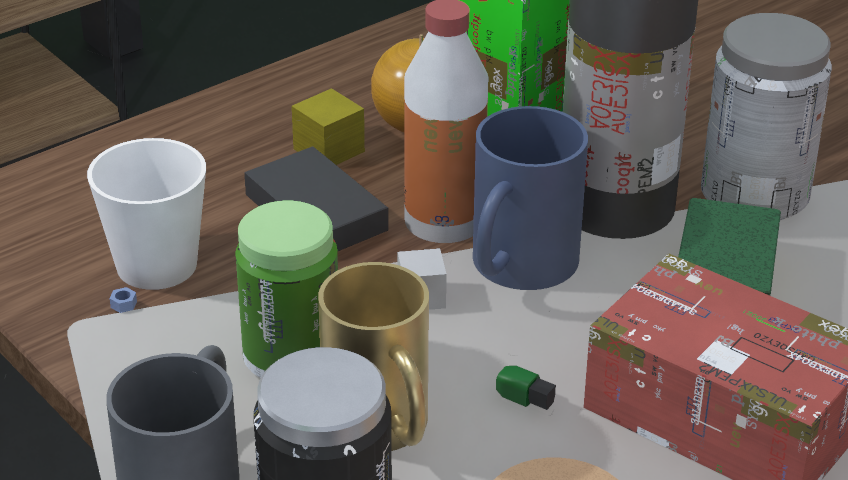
Q: Would you say the nut @ 123,300 sits under 0.5m away from the camera?
A: no
Q: Tell me the distance from the viewpoint to the jar @ 323,418.
A: about 0.969m
Q: Identify whichever of the spot at pixel 35,76 and the spot at pixel 753,328 lies farther from the camera.
A: the spot at pixel 35,76
